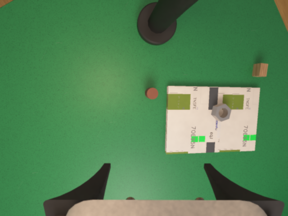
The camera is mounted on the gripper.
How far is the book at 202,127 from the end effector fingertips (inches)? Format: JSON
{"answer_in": 14.1}

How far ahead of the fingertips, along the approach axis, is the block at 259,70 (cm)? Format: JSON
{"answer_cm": 35.3}

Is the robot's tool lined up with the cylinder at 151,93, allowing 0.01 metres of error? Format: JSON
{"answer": false}

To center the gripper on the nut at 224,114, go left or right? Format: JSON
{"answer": "right"}

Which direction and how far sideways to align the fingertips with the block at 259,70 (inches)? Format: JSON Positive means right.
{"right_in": 10.8}

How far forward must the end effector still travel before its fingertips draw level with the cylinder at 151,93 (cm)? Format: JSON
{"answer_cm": 29.2}

